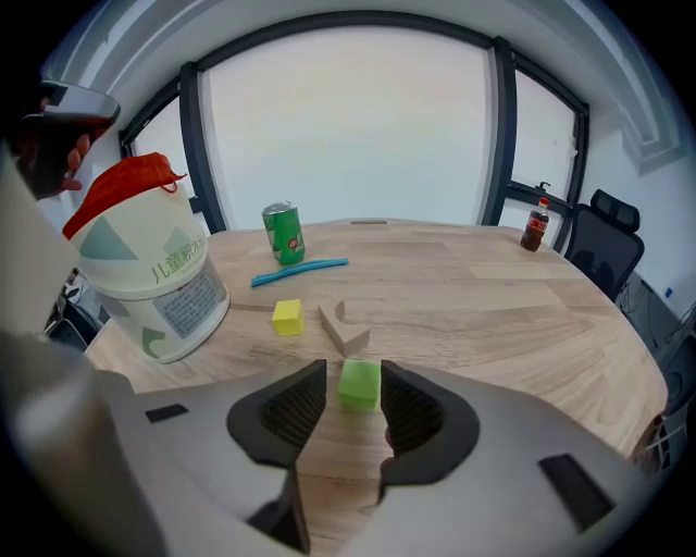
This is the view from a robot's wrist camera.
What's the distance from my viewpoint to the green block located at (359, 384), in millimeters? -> It's 110 mm away.
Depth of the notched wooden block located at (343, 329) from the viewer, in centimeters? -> Maybe 15.6 cm.
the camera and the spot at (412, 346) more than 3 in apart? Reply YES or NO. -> YES
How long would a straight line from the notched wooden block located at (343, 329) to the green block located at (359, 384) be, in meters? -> approx 0.057 m
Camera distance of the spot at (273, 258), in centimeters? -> 35.3 cm or so.
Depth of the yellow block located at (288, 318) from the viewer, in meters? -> I'd say 0.169 m.
